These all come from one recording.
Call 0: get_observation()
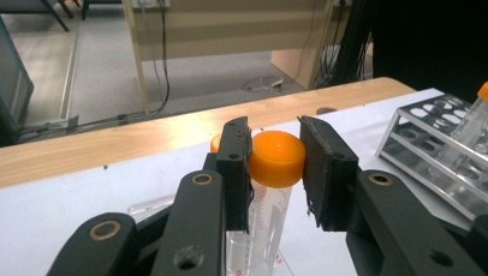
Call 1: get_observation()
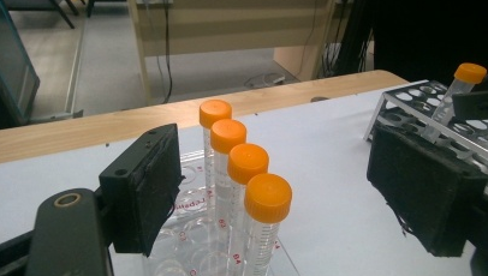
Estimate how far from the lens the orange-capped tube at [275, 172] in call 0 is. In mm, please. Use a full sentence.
The depth at the orange-capped tube at [275, 172] in call 0 is 94 mm.
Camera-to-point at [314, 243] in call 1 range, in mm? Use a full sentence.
Looking through the camera, the point at [314, 243] in call 1 is about 230 mm away.
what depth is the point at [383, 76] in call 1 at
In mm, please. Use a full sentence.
The point at [383, 76] in call 1 is at a depth of 582 mm.
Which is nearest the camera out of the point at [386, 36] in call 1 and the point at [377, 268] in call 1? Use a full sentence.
The nearer to the camera, of the point at [386, 36] in call 1 and the point at [377, 268] in call 1, is the point at [377, 268] in call 1.
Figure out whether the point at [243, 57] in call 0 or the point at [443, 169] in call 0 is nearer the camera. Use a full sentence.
In the comparison between the point at [443, 169] in call 0 and the point at [243, 57] in call 0, the closer to the camera is the point at [443, 169] in call 0.
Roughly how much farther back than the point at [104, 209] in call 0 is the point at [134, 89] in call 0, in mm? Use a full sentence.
Along the optical axis, the point at [134, 89] in call 0 is offset behind the point at [104, 209] in call 0 by 1592 mm.
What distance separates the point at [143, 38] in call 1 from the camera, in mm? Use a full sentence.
Along the camera's viewing axis, the point at [143, 38] in call 1 is 1352 mm out.
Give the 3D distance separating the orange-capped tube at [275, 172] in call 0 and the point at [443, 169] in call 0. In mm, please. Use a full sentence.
Between the orange-capped tube at [275, 172] in call 0 and the point at [443, 169] in call 0, the distance is 260 mm.
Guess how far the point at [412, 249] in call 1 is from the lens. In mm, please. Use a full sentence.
The depth at the point at [412, 249] in call 1 is 230 mm.
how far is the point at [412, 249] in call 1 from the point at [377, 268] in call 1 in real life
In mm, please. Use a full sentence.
The Euclidean distance from the point at [377, 268] in call 1 to the point at [412, 249] in call 1 measures 43 mm.
